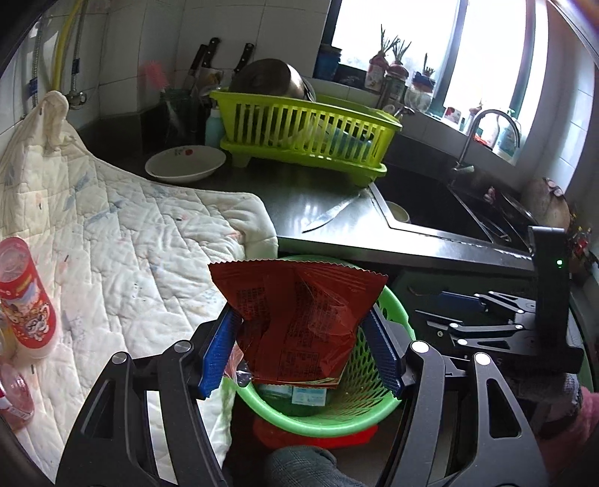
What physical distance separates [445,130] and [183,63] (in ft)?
3.26

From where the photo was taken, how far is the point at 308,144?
47.2 cm

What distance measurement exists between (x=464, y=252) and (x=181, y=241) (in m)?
0.56

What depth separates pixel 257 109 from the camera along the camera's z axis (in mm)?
404

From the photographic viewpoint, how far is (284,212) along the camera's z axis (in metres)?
0.40

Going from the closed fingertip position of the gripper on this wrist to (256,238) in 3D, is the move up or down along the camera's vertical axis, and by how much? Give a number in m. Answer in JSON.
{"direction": "up", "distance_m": 0.040}

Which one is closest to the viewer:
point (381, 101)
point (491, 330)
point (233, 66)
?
point (491, 330)

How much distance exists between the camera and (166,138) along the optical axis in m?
0.55

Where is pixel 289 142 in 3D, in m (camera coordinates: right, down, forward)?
(-0.026, -0.215, 0.464)

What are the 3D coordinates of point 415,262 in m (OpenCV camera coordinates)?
(0.217, 0.038, 0.402)

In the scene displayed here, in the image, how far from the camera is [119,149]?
475 millimetres

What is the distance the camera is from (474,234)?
1.886 feet

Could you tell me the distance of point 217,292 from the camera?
25.1cm

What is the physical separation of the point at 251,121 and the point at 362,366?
20.64 inches

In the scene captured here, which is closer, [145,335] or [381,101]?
[145,335]

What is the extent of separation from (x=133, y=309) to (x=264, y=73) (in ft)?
1.62

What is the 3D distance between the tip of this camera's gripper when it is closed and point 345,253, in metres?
0.26

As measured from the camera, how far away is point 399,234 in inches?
16.85

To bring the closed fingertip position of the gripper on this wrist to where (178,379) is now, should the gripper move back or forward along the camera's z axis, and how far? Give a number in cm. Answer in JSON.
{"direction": "back", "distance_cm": 7.7}

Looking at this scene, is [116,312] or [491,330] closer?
[491,330]

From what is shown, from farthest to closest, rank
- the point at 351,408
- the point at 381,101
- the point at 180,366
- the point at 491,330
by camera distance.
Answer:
the point at 381,101, the point at 351,408, the point at 491,330, the point at 180,366

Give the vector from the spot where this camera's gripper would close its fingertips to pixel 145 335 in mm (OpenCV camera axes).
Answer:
(-160, 61, 52)

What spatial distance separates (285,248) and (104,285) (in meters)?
0.27

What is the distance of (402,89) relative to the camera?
0.66 meters

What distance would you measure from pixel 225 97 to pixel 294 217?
28.5 centimetres

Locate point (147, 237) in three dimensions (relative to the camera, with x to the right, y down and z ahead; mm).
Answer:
(-221, -7, 278)
